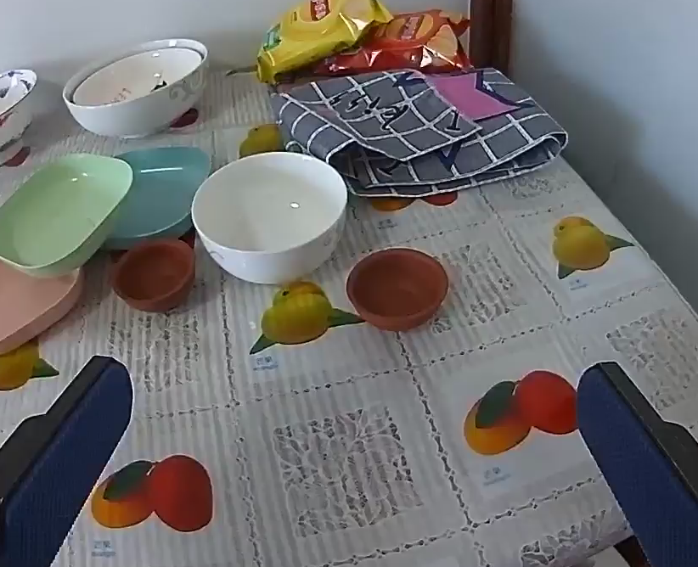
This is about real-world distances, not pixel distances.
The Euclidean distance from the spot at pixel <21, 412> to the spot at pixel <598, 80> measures 0.71 metres.
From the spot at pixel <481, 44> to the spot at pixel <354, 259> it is 0.53 metres.
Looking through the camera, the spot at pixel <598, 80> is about 0.57 metres away.
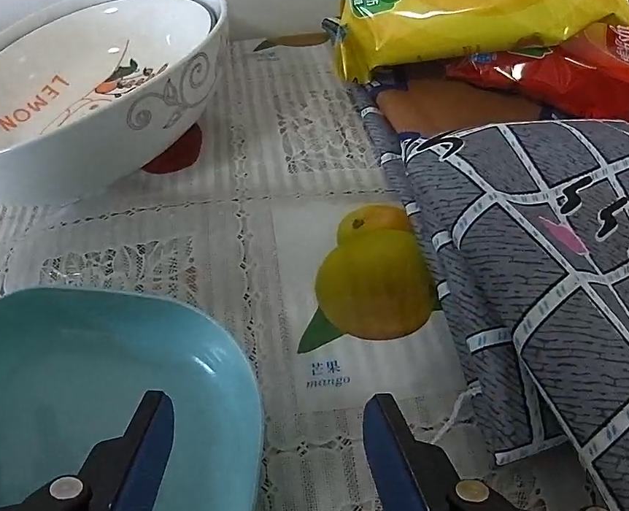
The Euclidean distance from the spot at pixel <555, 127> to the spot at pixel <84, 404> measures 0.24 metres.
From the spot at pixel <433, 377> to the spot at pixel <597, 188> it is 0.11 metres.
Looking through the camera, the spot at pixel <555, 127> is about 0.19 metres away.
